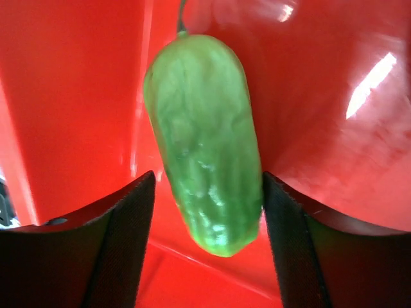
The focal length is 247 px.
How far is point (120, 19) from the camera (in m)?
0.113
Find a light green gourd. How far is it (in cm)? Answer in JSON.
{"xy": [202, 128], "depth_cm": 10.6}
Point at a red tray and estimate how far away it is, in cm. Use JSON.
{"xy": [71, 96], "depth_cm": 10.7}
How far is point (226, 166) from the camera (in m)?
0.113
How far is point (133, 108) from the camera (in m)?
0.150
